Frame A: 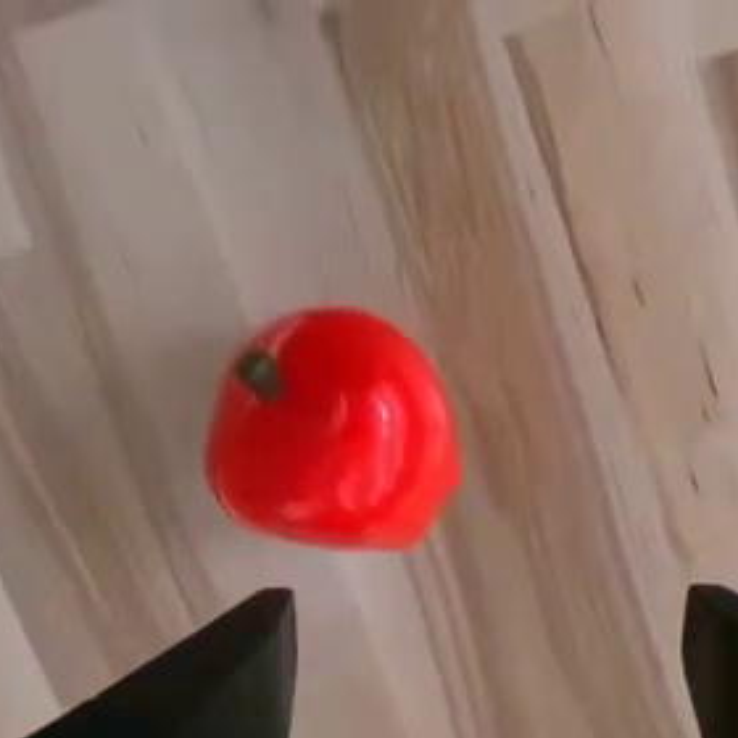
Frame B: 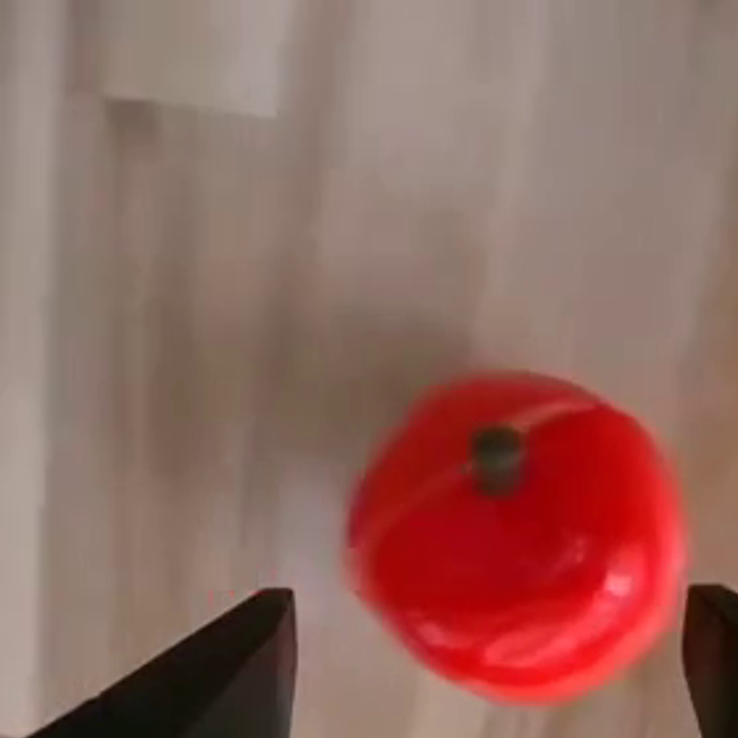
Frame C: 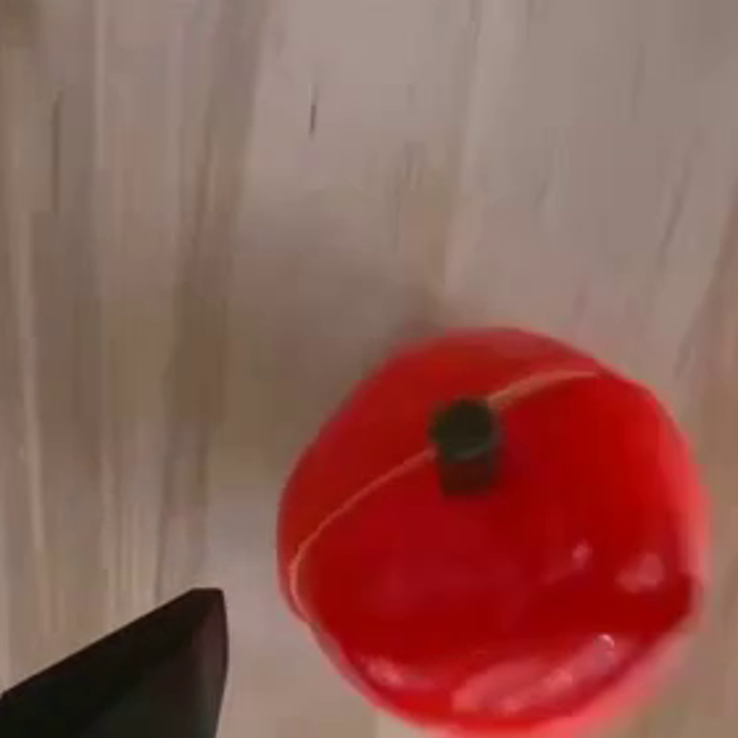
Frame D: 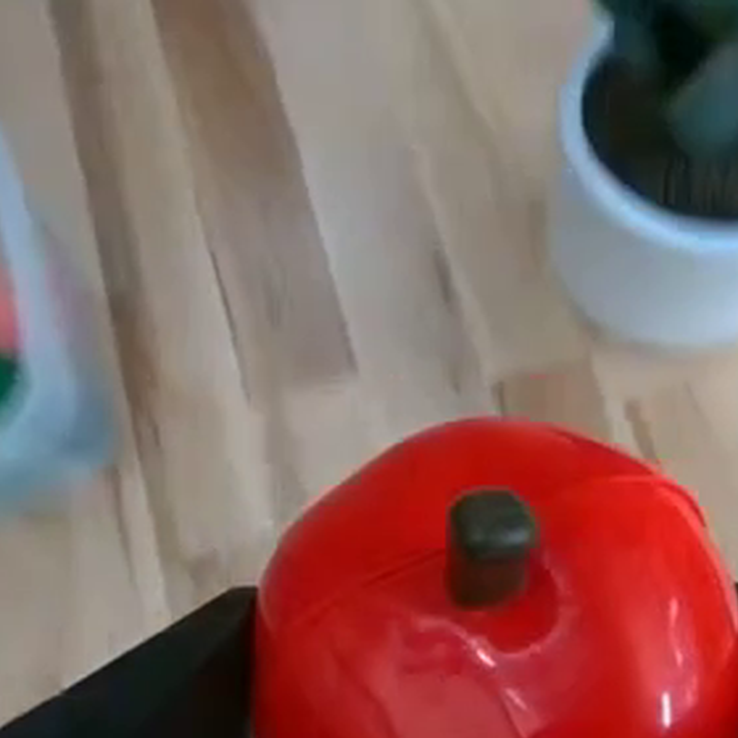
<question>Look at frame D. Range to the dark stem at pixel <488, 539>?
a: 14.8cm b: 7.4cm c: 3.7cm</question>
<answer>b</answer>
